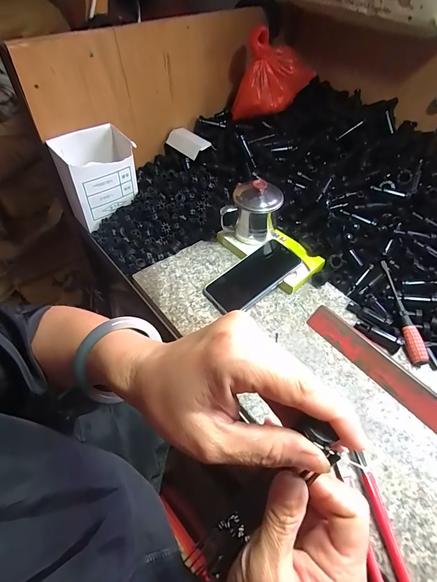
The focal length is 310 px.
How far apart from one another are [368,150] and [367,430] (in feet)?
1.666

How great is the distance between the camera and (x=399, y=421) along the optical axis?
15.32 inches

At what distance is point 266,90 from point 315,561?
0.712 meters

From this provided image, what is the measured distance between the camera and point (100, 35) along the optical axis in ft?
1.517

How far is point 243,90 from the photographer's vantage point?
626 mm

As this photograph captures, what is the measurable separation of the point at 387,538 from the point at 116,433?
384 millimetres

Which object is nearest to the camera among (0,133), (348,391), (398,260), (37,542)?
(37,542)

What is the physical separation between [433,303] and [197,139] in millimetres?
533

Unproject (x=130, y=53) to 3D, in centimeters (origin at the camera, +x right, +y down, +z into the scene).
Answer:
(-14.1, -38.0, 49.6)

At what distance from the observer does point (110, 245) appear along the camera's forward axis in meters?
0.574

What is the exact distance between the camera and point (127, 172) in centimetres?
56.2

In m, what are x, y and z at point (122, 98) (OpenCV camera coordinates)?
(-0.167, -0.336, 0.540)

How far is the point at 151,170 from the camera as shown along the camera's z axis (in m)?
0.667

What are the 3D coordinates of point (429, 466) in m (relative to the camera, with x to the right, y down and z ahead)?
(0.244, 0.203, 0.358)

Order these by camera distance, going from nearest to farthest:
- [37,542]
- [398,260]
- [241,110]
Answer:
[37,542]
[398,260]
[241,110]

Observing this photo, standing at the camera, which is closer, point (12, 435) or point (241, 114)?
point (12, 435)

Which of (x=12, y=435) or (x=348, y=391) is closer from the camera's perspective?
(x=12, y=435)

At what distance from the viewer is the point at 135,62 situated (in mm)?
510

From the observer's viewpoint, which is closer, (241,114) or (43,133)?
(43,133)

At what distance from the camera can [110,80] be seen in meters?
0.504

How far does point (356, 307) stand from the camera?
49.3cm

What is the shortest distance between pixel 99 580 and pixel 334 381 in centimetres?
32.5

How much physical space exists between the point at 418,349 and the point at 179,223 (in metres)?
0.435
